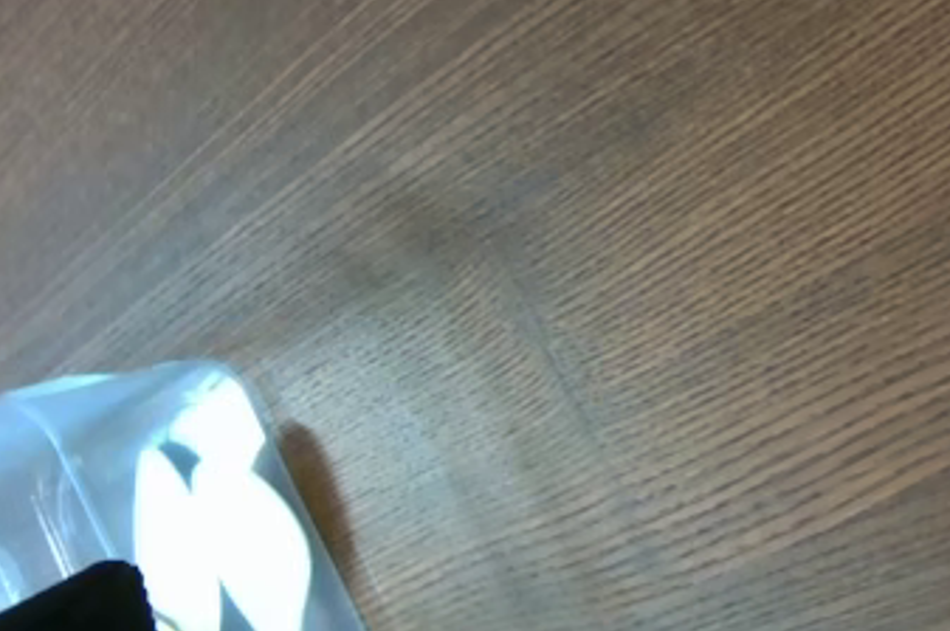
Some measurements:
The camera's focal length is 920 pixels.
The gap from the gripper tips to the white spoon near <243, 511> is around 20.1cm.
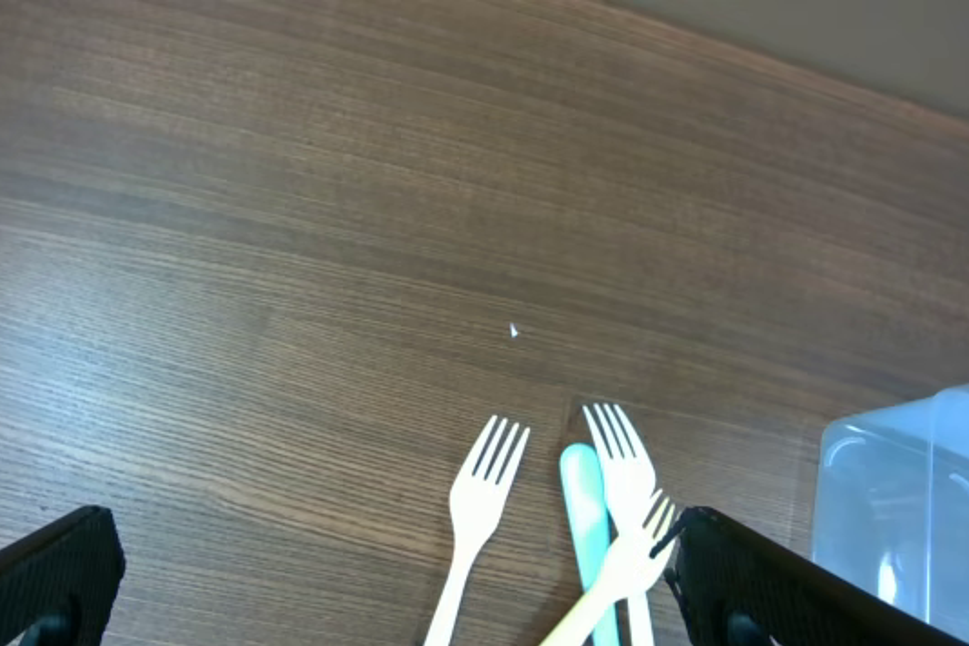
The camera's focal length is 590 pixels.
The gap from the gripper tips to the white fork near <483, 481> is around 20.3cm.
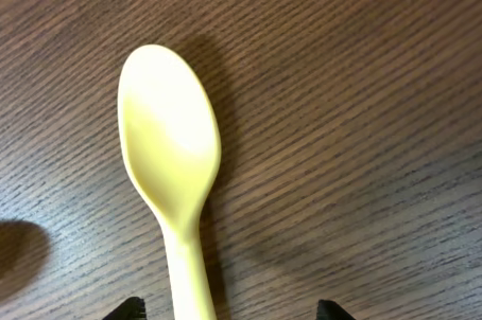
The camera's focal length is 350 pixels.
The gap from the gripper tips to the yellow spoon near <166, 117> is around 6.6cm.
